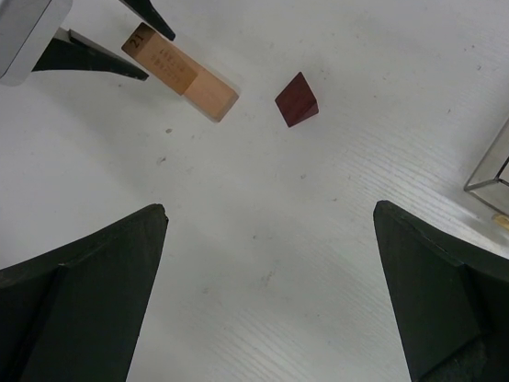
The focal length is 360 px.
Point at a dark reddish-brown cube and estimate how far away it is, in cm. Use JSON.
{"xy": [295, 101], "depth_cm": 29.9}
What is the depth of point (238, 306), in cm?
29.4
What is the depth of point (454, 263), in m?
0.082
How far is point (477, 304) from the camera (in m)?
0.071
